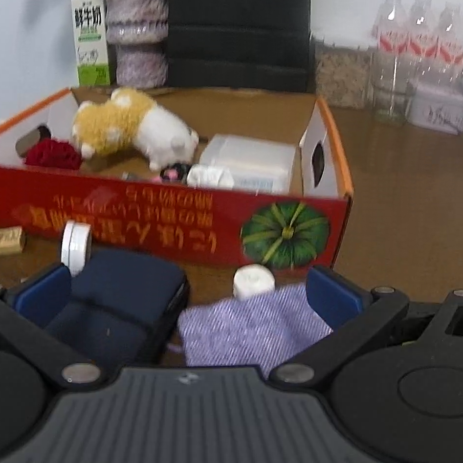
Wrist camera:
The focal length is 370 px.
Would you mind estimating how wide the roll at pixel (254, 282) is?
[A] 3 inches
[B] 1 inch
B
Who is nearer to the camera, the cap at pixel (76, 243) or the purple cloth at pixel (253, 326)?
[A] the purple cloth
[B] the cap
A
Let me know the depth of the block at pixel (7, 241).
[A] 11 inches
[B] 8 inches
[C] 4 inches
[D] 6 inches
A
